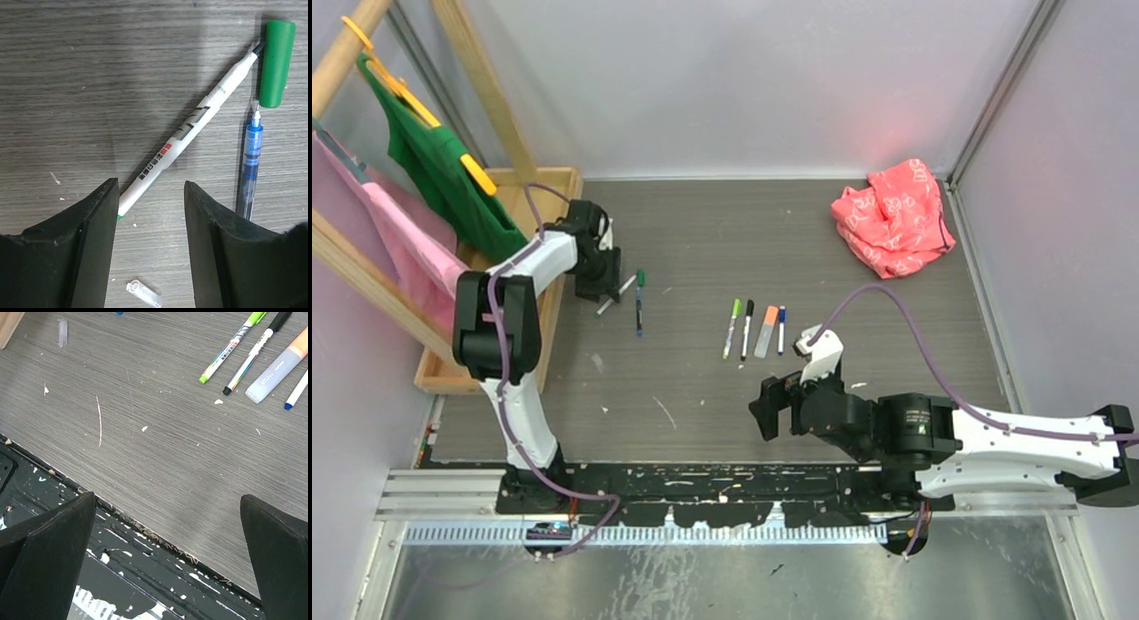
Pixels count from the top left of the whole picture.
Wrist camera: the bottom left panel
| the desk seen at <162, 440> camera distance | 34.3 cm |
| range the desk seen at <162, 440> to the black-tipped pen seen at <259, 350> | 17.0 cm |
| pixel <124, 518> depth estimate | 34.3 cm |
